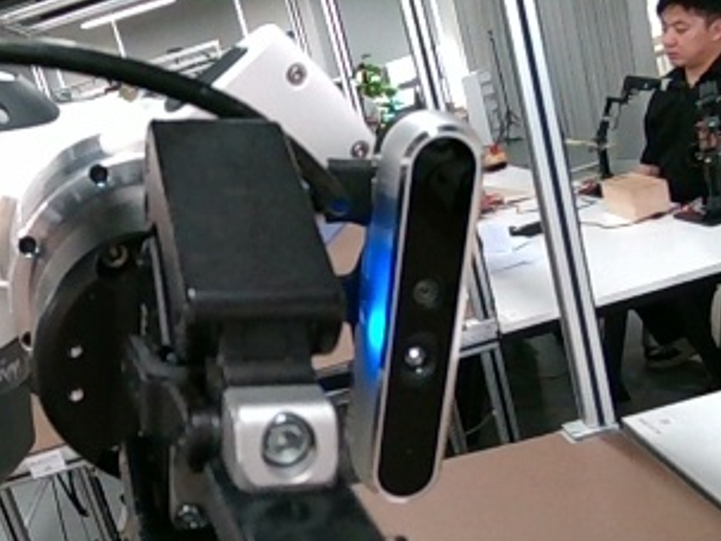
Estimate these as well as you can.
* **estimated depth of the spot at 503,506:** 1227 mm
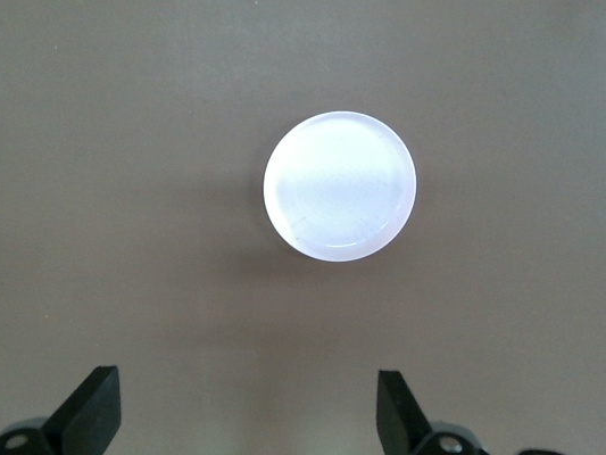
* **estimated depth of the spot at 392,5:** 500 mm
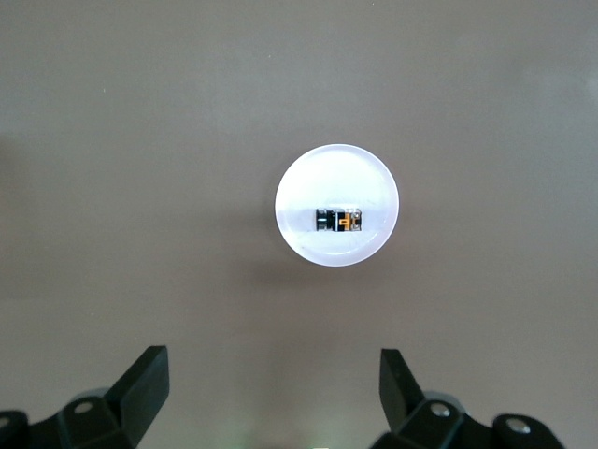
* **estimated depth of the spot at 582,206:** 567 mm
